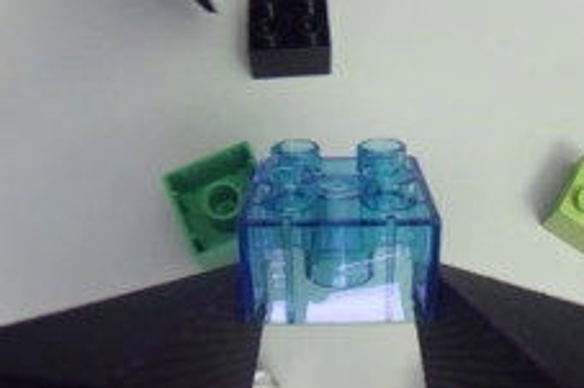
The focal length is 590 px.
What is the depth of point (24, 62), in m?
0.23
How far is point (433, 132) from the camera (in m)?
0.22
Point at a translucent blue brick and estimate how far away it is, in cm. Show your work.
Position in the image: (338, 232)
Edge pixels: (237, 232), (438, 232)
Span in pixels = 438 - 237 = 201 px
Physical span ≈ 3.2 cm
Depth = focal length × physical span / span in pixels = 590 × 3.2 / 201 = 9.4 cm
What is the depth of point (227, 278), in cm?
9.1
